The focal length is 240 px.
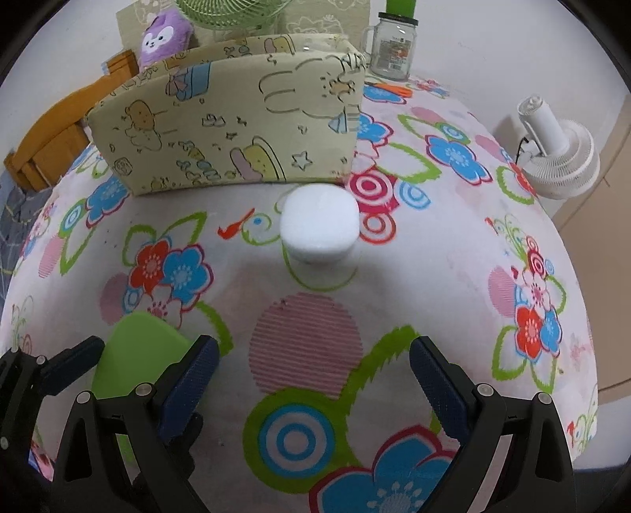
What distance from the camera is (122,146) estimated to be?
0.393ft

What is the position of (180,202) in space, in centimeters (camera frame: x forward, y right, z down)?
(16.8, -10.6, -5.4)

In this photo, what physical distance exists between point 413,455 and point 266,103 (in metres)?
0.206

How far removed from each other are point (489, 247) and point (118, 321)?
10.73 inches

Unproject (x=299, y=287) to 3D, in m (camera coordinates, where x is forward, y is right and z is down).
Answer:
(0.136, -0.008, 0.009)

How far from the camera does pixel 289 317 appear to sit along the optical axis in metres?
0.128

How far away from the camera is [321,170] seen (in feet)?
0.521

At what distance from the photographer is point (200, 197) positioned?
169 millimetres

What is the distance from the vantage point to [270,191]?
0.171 meters

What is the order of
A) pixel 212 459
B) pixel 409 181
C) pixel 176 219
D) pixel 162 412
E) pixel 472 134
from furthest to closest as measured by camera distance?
pixel 472 134 → pixel 409 181 → pixel 176 219 → pixel 212 459 → pixel 162 412

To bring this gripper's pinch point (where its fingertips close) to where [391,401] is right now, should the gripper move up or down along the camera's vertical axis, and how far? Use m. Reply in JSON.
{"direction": "down", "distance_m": 0.030}

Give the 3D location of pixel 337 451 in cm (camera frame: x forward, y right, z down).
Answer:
(9.4, 1.1, 8.8)

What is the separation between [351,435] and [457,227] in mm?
157

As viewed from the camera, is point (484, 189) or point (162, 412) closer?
point (162, 412)

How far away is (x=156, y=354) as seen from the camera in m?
0.107

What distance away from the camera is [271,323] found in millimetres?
126

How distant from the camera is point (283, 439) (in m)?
0.097

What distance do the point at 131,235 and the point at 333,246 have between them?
160mm

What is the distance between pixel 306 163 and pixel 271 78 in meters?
0.066

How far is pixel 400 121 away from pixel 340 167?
15.6cm

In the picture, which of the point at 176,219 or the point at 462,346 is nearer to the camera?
the point at 462,346

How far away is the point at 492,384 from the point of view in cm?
10.5

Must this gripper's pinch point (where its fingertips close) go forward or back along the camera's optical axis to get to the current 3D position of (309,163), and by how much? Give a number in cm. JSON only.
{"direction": "forward", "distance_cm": 2.4}

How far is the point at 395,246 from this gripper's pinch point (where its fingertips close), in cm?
7.6

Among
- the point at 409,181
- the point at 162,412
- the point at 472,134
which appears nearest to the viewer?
the point at 162,412

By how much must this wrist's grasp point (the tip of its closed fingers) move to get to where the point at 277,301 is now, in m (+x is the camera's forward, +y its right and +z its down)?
(0.002, -0.021, -0.020)

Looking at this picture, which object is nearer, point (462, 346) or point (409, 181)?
point (462, 346)
